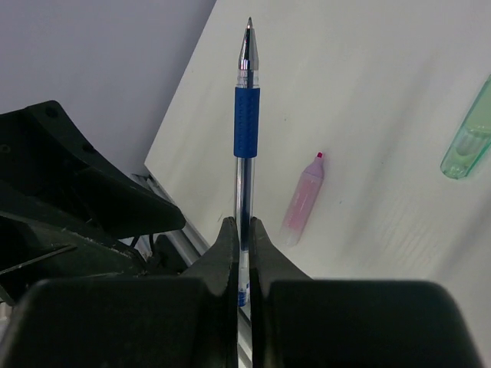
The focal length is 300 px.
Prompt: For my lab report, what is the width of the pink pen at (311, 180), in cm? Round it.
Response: 2 centimetres

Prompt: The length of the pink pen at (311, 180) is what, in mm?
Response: 105 millimetres

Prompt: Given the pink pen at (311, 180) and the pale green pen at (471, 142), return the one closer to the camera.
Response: the pale green pen

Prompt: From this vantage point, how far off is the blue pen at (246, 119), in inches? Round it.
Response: 5 inches

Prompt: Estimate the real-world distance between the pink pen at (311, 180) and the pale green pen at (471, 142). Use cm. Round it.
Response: 14 centimetres

